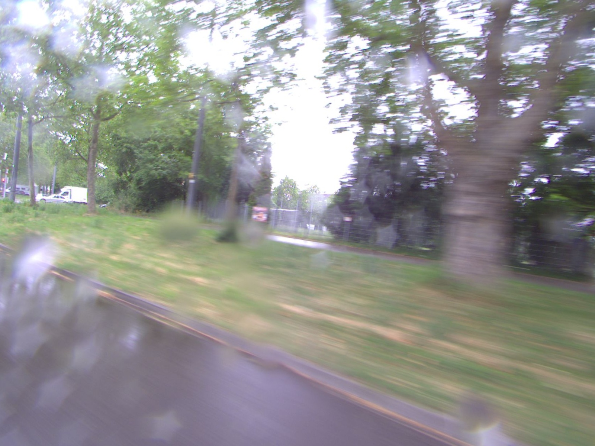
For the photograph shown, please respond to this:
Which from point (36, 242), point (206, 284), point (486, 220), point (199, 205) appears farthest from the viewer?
point (199, 205)

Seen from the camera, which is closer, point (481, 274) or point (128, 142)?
point (481, 274)

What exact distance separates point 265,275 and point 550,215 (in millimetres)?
12086

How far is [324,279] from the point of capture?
25.0ft

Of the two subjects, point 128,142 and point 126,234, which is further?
point 128,142

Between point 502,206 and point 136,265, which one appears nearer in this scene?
point 502,206

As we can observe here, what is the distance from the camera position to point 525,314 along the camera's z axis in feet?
17.5

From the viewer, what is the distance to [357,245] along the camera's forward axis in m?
17.5

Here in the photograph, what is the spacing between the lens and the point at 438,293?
616 centimetres

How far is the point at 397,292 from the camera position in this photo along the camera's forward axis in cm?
651

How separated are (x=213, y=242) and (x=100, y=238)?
164 inches

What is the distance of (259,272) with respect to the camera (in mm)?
8207

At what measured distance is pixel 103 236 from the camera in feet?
41.9

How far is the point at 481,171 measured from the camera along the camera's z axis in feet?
19.1

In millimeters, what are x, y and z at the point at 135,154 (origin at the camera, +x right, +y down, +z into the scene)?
(-14134, -5796, 32189)

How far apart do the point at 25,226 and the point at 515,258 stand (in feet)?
61.6

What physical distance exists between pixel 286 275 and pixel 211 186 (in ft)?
62.4

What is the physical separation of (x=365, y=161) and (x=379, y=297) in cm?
1177

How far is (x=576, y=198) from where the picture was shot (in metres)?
13.6

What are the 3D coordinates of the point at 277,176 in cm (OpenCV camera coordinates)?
(-144, -322, 2635)

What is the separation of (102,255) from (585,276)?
634 inches

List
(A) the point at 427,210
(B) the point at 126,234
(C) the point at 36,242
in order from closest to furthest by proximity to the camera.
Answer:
(C) the point at 36,242 → (B) the point at 126,234 → (A) the point at 427,210

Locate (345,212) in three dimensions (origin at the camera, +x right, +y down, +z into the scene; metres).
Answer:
(2.50, -0.54, 19.15)
